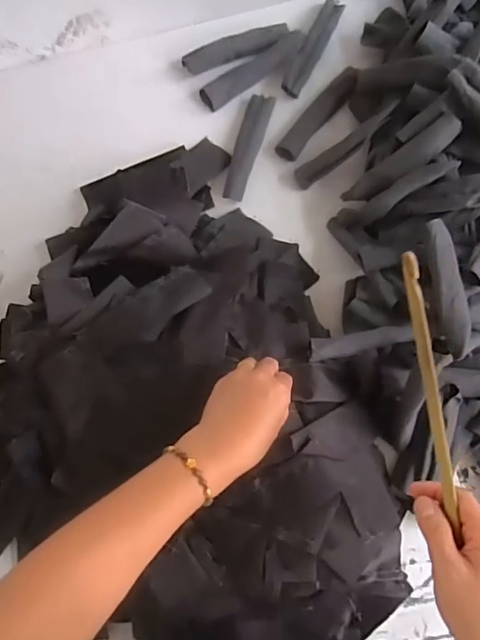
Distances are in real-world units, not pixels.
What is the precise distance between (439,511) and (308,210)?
0.404 metres

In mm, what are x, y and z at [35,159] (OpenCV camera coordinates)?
(-284, -223, 714)

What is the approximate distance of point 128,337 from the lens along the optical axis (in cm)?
56.6

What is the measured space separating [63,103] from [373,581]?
737mm

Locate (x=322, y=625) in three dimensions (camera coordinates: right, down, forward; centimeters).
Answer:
(9.3, 34.4, 56.4)

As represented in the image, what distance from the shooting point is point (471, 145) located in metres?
0.578

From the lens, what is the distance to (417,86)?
58.7 cm

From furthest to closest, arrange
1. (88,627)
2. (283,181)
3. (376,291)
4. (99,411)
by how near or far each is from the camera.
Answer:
(283,181)
(376,291)
(99,411)
(88,627)

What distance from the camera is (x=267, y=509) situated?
20.70 inches

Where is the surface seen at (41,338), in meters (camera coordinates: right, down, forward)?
(-0.219, 0.021, 0.566)

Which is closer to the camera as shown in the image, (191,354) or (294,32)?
(191,354)

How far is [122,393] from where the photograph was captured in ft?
1.737

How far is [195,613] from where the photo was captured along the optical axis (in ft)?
1.723

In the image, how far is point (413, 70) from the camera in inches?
23.38

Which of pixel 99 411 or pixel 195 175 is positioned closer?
pixel 99 411

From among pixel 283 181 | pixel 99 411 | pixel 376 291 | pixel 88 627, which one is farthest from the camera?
pixel 283 181

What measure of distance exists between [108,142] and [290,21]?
0.303 m

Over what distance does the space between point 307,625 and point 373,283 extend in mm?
394

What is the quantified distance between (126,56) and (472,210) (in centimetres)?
50.8

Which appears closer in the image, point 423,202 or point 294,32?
point 423,202

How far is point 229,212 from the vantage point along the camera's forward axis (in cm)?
67.0

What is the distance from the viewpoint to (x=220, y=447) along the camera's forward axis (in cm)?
44.4

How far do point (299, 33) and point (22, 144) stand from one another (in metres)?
0.411
